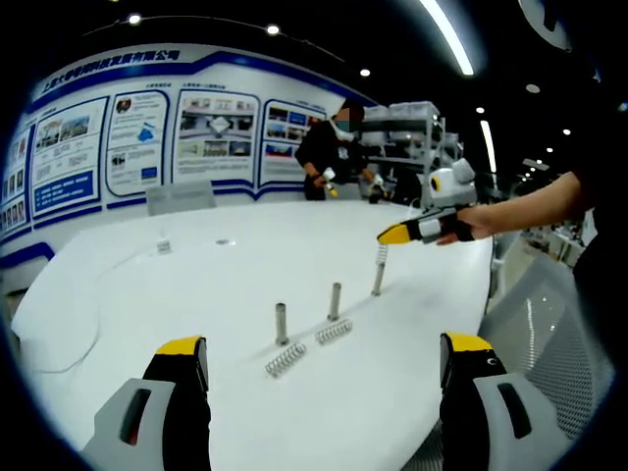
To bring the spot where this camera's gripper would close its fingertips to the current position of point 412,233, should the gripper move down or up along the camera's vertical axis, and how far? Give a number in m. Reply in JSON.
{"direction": "up", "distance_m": 0.071}

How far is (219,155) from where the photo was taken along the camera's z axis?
1909 mm

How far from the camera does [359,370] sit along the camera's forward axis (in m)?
0.200

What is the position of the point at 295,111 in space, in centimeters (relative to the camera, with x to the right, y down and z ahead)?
(-31.8, -168.0, 230.8)

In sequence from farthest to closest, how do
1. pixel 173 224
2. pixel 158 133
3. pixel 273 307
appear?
pixel 158 133, pixel 173 224, pixel 273 307

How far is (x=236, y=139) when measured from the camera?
1976mm

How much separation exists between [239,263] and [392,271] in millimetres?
348

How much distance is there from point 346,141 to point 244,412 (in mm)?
1735

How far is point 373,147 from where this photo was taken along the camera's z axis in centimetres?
238.7

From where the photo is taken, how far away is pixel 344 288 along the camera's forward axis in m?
0.373

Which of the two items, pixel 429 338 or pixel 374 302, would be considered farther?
pixel 374 302

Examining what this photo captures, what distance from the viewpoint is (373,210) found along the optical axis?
128.9cm

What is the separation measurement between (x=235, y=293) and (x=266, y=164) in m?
2.293

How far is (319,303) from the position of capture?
1.061 feet

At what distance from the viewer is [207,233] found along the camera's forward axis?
616mm

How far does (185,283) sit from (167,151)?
1.979 meters

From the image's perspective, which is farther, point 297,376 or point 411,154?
point 411,154

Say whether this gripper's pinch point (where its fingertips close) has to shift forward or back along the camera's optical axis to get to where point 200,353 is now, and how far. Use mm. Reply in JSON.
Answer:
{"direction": "back", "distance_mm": 35}

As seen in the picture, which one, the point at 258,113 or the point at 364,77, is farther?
the point at 364,77

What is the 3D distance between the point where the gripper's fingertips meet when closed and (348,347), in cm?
14.4

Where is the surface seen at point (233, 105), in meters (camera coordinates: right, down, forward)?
(-0.959, -1.489, 1.783)

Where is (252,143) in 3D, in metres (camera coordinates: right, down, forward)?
(-0.777, -1.116, 2.113)

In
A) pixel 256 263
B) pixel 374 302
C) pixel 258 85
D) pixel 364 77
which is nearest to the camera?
pixel 374 302

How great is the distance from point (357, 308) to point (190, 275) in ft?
1.066

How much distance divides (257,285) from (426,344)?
0.295 m

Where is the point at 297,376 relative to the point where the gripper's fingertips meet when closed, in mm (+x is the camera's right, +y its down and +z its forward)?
(-28, 86, 72)

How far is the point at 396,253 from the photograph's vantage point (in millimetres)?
572
